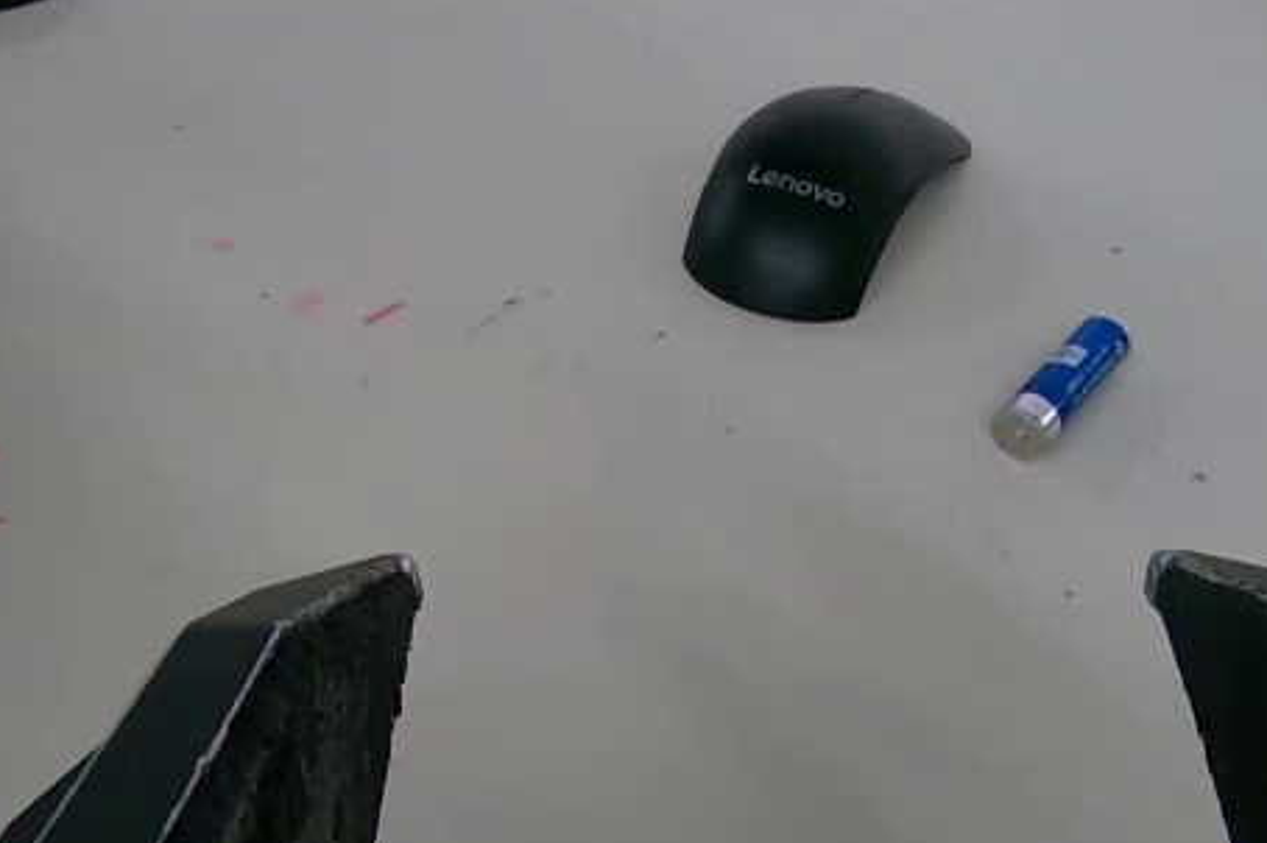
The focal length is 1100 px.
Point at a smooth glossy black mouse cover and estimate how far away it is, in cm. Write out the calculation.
Position in the image: (813, 180)
Endpoints: (731, 137), (883, 246)
Apparent size = sqrt((883 - 731)^2 + (246 - 137)^2) = 187 px
Physical size: about 4.8 cm
Depth = focal length * physical size / apparent size = 1100 * 4.8 / 187 = 28.2 cm
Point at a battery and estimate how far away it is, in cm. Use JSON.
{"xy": [1075, 372], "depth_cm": 24.9}
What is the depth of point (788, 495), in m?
0.231
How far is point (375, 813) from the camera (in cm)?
9.0
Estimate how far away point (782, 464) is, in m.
0.237
